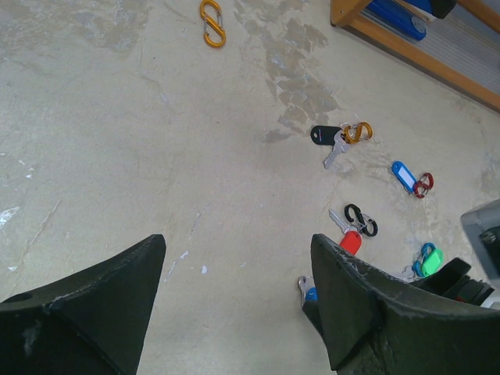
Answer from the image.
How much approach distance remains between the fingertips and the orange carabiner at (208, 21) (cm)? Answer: About 24.8 cm.
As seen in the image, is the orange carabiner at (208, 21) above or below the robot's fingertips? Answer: In the image, the orange carabiner at (208, 21) is above the robot's fingertips.
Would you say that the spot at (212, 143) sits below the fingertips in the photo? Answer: No.
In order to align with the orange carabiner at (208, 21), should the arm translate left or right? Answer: Easy: left.
